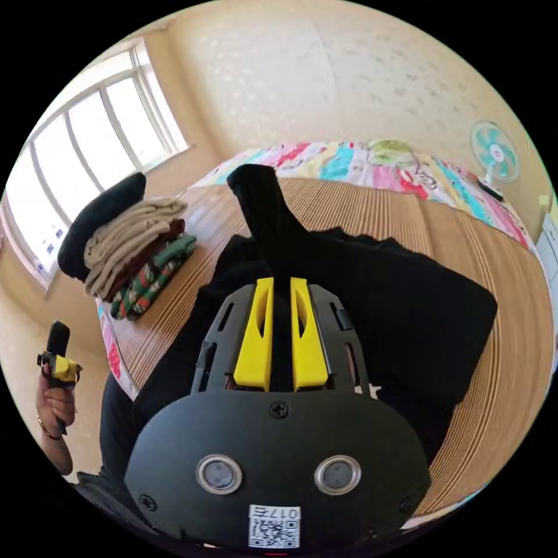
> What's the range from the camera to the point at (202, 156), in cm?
127.7 centimeters
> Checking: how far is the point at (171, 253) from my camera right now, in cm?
39.0 centimeters
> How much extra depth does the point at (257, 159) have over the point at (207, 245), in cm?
49.4 centimeters
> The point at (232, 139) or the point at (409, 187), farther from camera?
the point at (232, 139)
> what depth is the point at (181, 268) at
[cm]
42.5 centimeters
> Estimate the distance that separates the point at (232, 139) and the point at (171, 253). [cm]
157.1 centimeters
